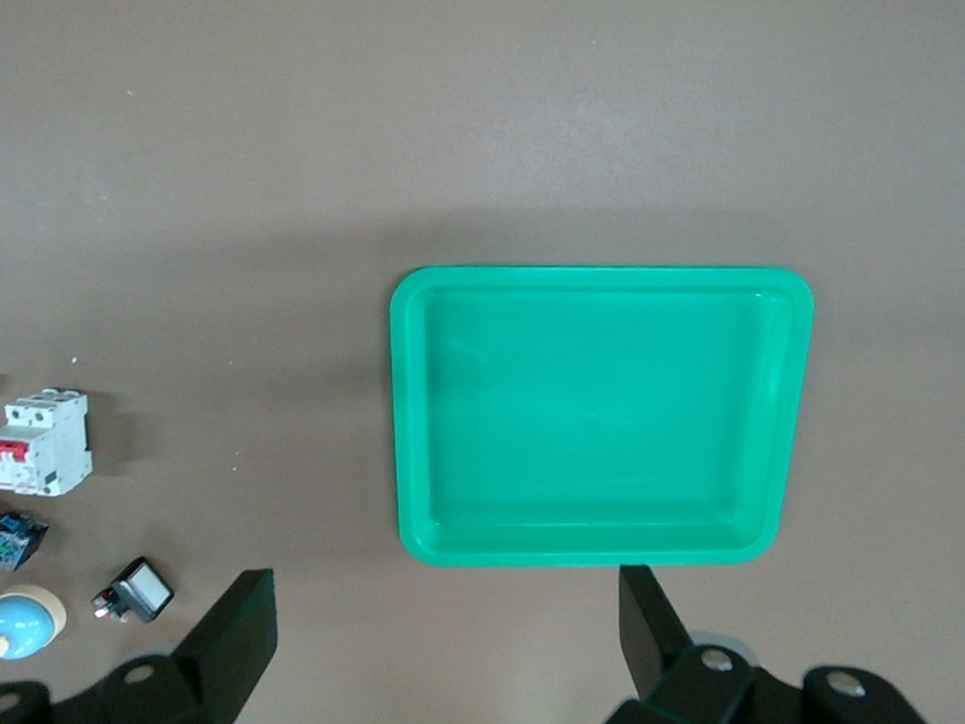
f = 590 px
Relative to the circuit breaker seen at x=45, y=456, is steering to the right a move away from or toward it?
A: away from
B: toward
A

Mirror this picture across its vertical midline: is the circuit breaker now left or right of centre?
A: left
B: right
B

